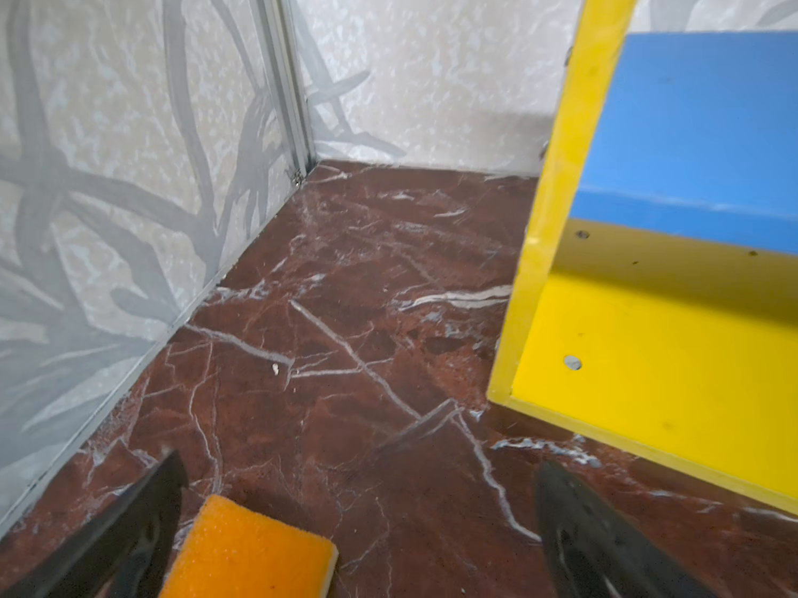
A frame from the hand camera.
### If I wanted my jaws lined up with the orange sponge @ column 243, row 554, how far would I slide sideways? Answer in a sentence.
I need to move sideways to line up with the orange sponge @ column 243, row 554, and the move is 2.0 in left.

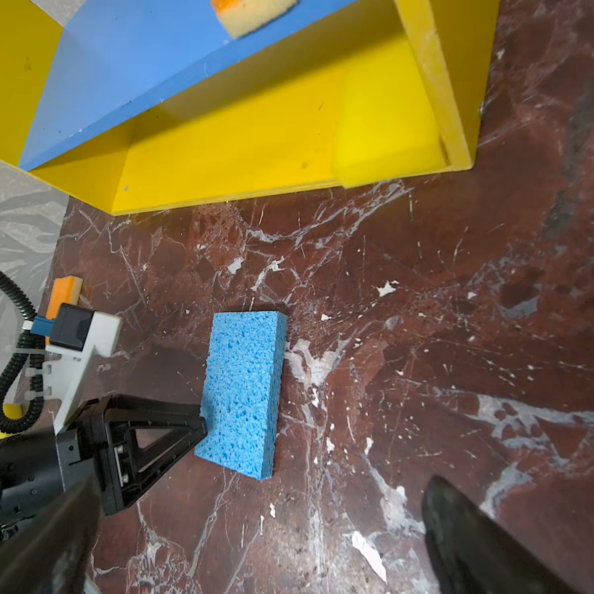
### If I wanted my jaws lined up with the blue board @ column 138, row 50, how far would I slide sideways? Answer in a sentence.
I need to move sideways to line up with the blue board @ column 138, row 50, and the move is 3.4 in left.

